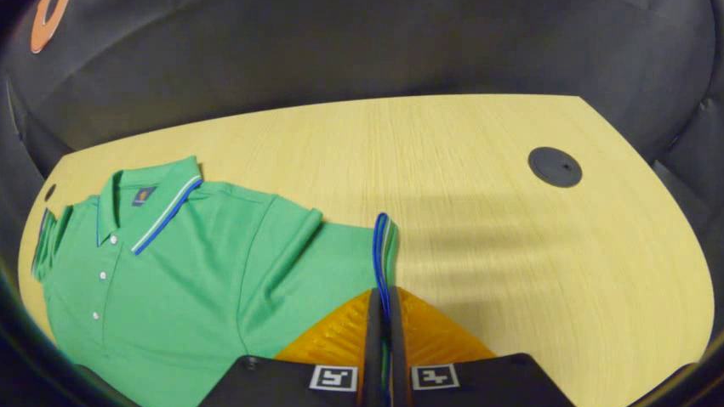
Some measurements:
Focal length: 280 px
The z-distance from the camera to the green shirt at (177, 285) is 0.158 metres.
Measured from the camera, the wooden table at (517, 242) is 0.159 metres away.
The surface at (474, 8) appears at a camera distance of 0.199 metres.
Measured point to point, the wooden table at (517, 242) and the green shirt at (177, 285) are 0.240 metres apart.
The distance from the camera to the surface at (489, 211) is 0.180 metres.
The surface at (286, 19) lies at roughly 0.219 metres from the camera.
From the surface at (286, 19) to the surface at (489, 211) it is 0.288 metres.
